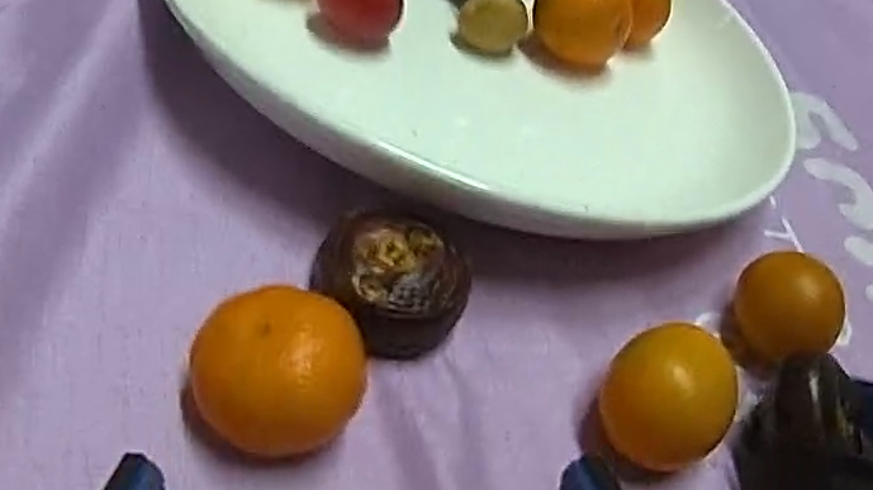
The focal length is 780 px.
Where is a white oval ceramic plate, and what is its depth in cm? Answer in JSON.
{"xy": [485, 146], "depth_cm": 24.9}
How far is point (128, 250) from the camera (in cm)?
19.6
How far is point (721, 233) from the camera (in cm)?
26.0
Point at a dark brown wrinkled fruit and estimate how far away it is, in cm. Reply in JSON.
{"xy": [395, 279], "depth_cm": 18.8}
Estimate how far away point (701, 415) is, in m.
0.171
